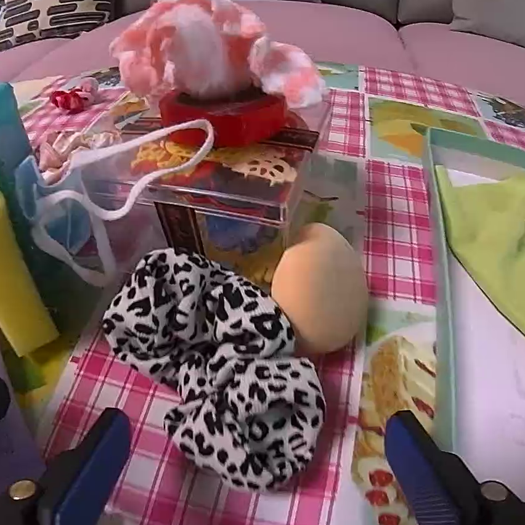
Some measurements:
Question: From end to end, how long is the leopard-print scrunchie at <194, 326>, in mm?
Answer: approx. 93 mm

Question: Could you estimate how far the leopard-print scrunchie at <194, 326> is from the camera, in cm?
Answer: approx. 13.5 cm

